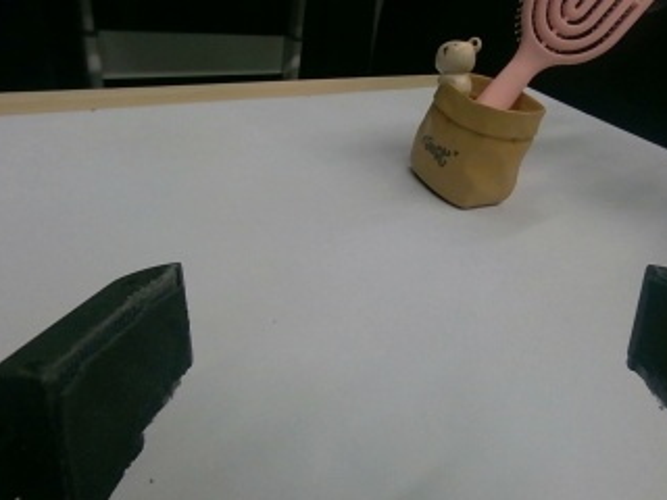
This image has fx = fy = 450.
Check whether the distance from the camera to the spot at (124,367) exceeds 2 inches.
Yep.
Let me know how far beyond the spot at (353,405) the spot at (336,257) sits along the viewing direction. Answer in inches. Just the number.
3.0
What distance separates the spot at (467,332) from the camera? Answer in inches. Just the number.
9.0
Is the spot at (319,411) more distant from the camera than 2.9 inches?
Yep.
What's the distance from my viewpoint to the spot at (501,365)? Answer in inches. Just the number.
8.4
